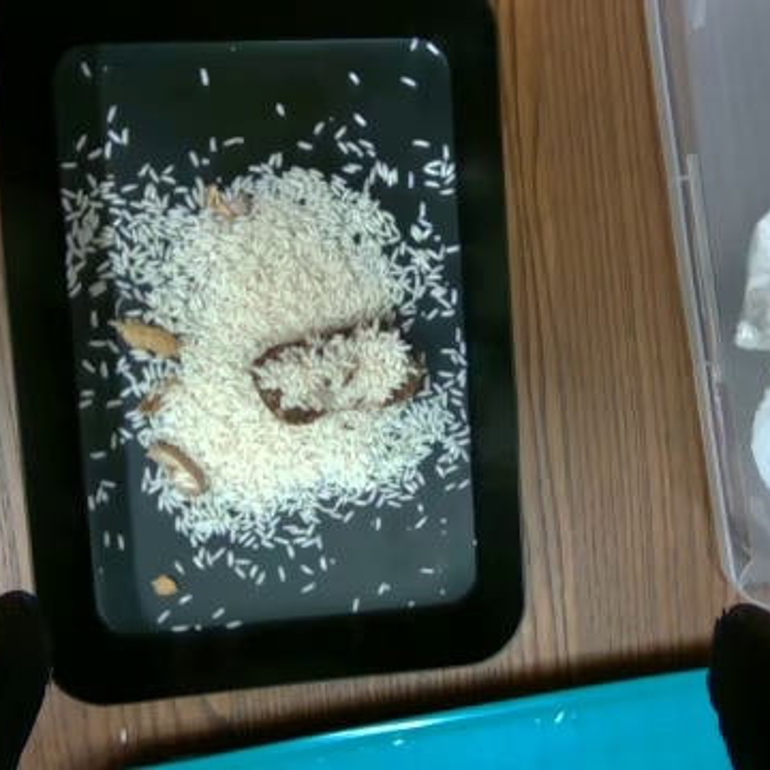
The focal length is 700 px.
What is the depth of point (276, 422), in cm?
29.7
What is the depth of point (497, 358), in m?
0.31
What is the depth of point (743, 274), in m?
0.31
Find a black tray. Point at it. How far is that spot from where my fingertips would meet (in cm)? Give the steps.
Where the fingertips would meet: at (377, 634), depth ≈ 9.5 cm
Black tray: at (103, 54), depth ≈ 28.4 cm
Ahead = object depth - fingertip depth = 28.4 - 9.5 = 18.9 cm
Right of the fingertips ≈ -11.4 cm
Down from the fingertips ≈ -17.1 cm
Straight-line distance = √(ahead² + right² + down²) = √(18.9² + (-11.4)² + (-17.1)²) = 27.9 cm
